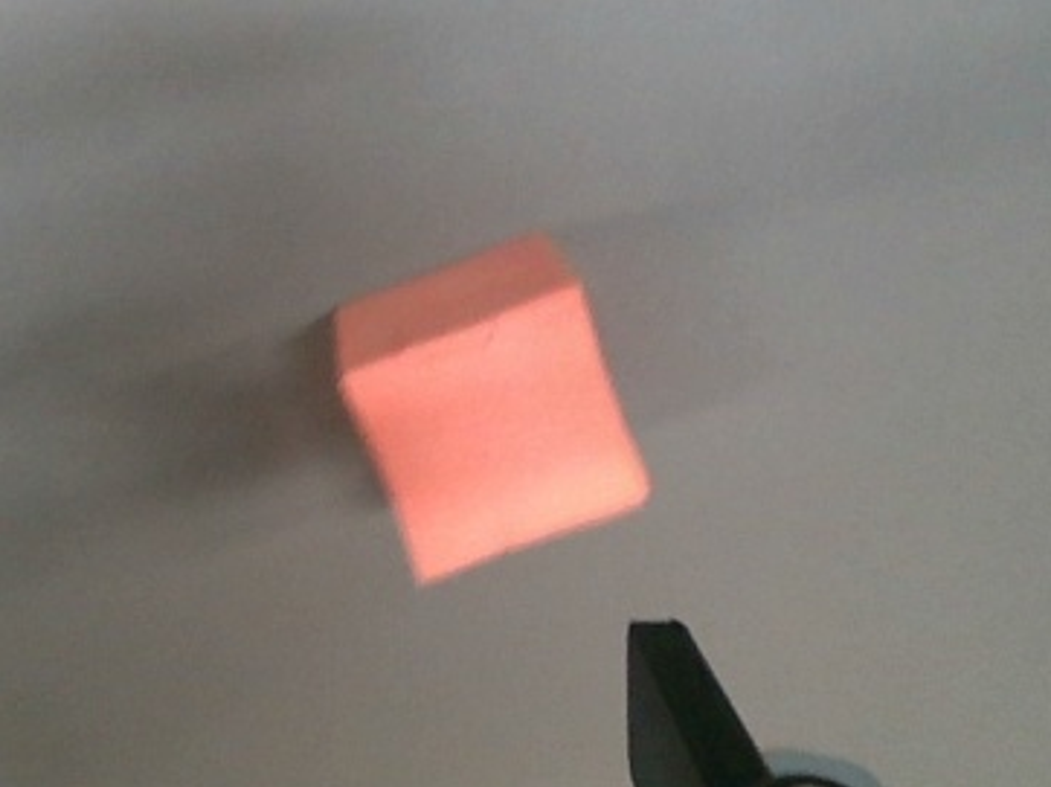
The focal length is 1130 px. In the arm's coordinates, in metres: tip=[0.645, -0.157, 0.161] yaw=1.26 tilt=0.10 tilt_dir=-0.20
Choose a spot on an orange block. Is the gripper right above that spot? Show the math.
Orange block: at (477, 396)
Going straight down, the gripper lands at: (323, 312)
Offset right in the picture ≈ 0.039 m
Offset up in the picture ≈ -0.007 m
Picture right, in the arm's axes = (cos(yaw), sin(yaw)) = (cos(1.26), sin(1.26)) = (0.306, 0.952)
Picture up, in the arm's axes = (-sin(yaw), cos(yaw)) = (-0.952, 0.306)
Move = offset right × picture right + offset up × picture up = 0.039 × (0.306, 0.952) + (-0.007) × (-0.952, 0.306) = (0.019, 0.035) m
Target = tip + move = (0.645, -0.157) + (0.019, 0.035) = (0.664, -0.122) m
Length of the move = √(0.019² + 0.035²) = 0.040 m
Lined up (within 0.02 m)? 0.040 ≥ 0.02, so no
